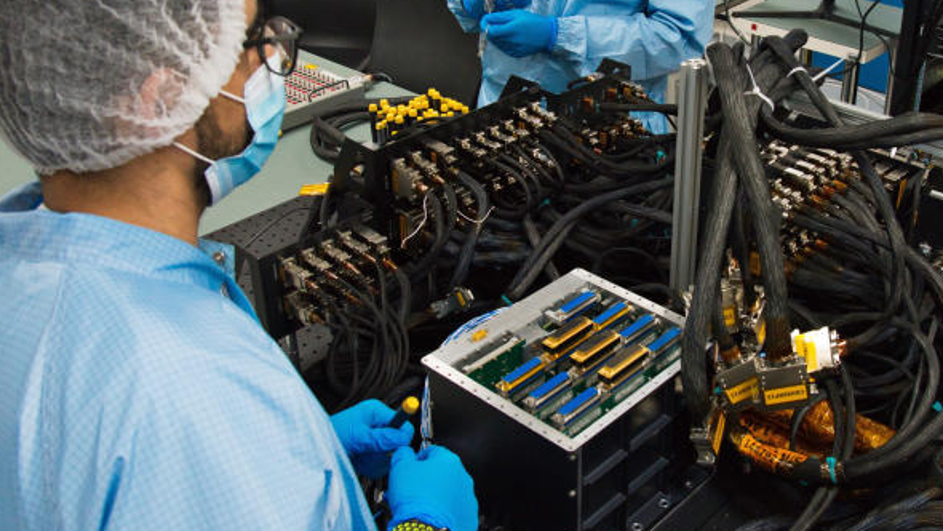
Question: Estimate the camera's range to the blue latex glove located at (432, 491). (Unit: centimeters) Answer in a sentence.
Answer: The depth is 109.4 cm.

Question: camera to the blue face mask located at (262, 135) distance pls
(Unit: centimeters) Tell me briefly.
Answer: Roughly 109.0 cm.

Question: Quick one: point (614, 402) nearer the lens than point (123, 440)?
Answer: No

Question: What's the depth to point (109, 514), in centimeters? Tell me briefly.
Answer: 92.2 cm or so.

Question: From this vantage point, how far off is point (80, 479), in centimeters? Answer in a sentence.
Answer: The depth is 91.8 cm.

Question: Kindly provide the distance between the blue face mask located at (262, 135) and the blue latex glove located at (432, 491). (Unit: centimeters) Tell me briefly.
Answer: 35.4 cm or so.

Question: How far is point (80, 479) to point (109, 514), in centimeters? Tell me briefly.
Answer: Looks like 3.4 cm.

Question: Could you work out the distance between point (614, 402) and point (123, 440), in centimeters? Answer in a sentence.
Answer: The distance is about 41.1 cm.

